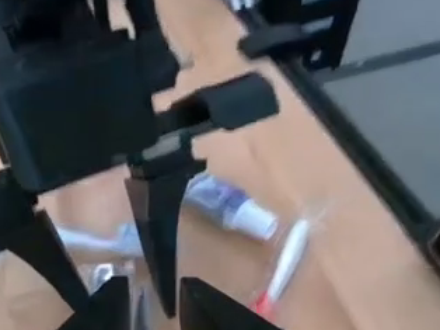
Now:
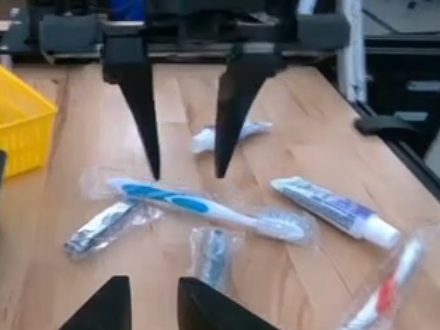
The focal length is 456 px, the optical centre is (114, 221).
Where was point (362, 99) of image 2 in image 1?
[248, 2]
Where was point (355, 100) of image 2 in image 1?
[240, 7]
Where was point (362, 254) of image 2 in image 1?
[236, 254]
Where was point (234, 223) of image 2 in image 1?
[91, 247]
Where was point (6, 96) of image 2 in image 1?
out of view
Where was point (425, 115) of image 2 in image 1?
out of view
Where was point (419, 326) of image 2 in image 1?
out of view
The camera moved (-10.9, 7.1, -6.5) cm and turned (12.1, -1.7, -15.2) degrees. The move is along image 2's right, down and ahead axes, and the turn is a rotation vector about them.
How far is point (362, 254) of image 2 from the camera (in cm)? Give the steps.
In image 1: (236, 254)
Lens distortion: small
Without the rotation = (236, 254) rotated by (-12.1, 1.7, 15.2) degrees = (230, 388)
Disparity in y = 388 - 254 = 134 px
Pixels from centre = 388 - 221 = 167 px
Depth = (focal length * move down - pixels from centre * move ahead) / disparity = (456 * 7.1 - 167 * (-6.5)) / 134 = (3237.6 - (-1085.5)) / 134 = 4323.1 / 134 = 32.3 cm
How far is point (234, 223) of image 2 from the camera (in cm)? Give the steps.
In image 1: (91, 247)
Lens distortion: small
Without the rotation = (91, 247) rotated by (-12.1, 1.7, 15.2) degrees = (85, 340)
Disparity in x = 85 - 234 = -149 px
Pixels from centre = 85 - 114 = -29 px
Depth = (focal length * move right - pixels from centre * move ahead) / disparity = (456 * (-10.9) - (-29) * (-6.5)) / (-149) = (-4970.4 - 188.5) / (-149) = -5158.9 / (-149) = 34.6 cm
